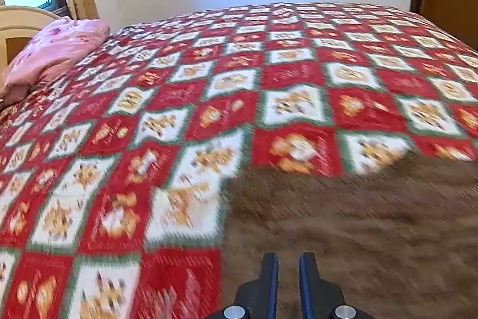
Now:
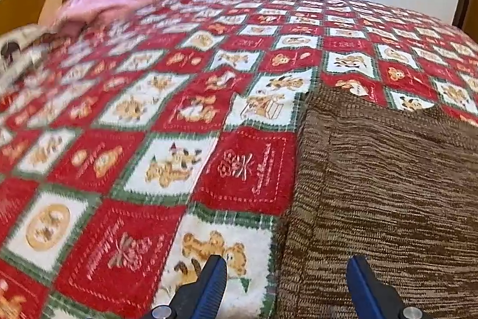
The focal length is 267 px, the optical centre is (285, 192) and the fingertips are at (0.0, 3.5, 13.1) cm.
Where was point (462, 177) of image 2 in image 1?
[443, 269]
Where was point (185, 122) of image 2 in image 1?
[107, 239]
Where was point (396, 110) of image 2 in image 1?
[352, 178]
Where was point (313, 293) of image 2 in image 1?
out of view
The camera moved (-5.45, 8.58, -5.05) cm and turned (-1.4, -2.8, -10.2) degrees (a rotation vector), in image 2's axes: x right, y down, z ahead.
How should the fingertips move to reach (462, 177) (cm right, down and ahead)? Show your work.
Match in image 1: (443, 269)
Lens distortion: too large to triangulate
Estimated depth: about 20.7 cm
Right of the camera: about 16.5 cm
Down from the camera: about -1.4 cm
Offset = (right, down, depth) - fingertips = (16.5, -1.4, 20.7) - (0.0, 3.5, 13.1) = (16.5, -4.9, 7.6) cm
If I closed now, would that point be between the fingertips? no
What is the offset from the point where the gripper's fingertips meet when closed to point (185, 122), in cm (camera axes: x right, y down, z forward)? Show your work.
Match in image 1: (107, 239)
Lens distortion: too large to triangulate
Estimated depth: about 27.0 cm
Right of the camera: about -11.0 cm
Down from the camera: about -7.6 cm
Offset = (right, down, depth) - fingertips = (-11.0, -7.6, 27.0) - (0.0, 3.5, 13.1) = (-11.0, -11.1, 13.9) cm
If I closed now, would that point be between the fingertips? no
